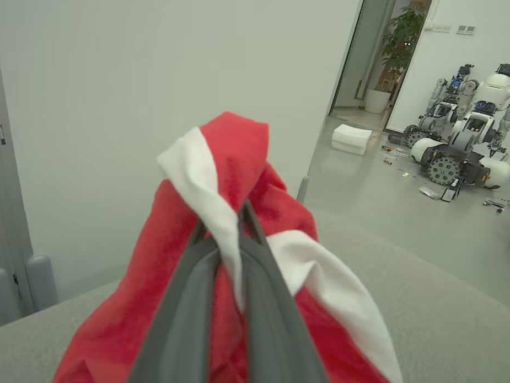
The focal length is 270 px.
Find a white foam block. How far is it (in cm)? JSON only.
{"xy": [351, 139], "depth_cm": 236.3}
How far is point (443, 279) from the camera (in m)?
0.424
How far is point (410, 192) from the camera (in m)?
1.988
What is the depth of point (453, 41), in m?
2.856
